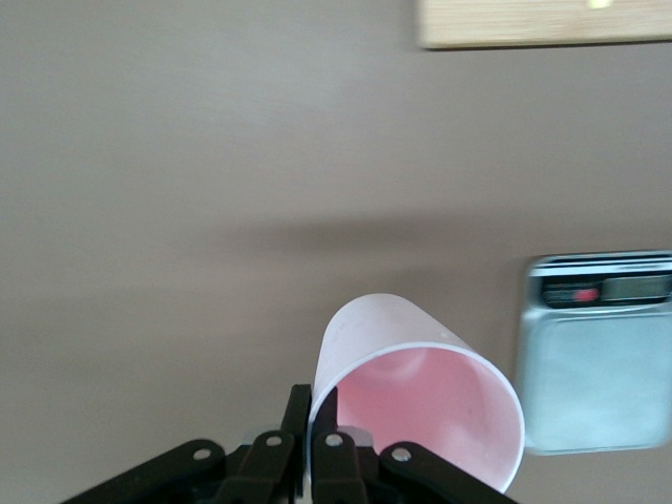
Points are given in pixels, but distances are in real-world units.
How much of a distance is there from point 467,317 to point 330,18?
289mm

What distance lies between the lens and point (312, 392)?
0.511ft

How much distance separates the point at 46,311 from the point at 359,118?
334 millimetres

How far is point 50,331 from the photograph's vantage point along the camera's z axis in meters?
0.378

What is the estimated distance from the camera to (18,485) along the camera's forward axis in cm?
42.0

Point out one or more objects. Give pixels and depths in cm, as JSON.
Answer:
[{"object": "scale", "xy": [597, 351], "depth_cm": 37.2}, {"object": "pink cup", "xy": [414, 405], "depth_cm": 19.9}]

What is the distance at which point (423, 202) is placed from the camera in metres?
0.361

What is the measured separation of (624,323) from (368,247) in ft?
0.800

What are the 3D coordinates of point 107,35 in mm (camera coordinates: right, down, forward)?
(-182, -174, 316)

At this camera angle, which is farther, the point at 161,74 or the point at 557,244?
the point at 557,244

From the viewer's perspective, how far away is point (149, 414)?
40.5 cm

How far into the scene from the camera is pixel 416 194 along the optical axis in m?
0.359

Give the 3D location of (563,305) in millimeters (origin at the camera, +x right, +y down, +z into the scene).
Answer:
(205, 44, 369)

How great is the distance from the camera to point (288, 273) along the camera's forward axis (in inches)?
14.69

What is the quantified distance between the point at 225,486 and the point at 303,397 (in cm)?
6.1

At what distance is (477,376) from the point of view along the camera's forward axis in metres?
0.169

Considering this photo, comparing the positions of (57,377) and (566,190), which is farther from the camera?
(57,377)
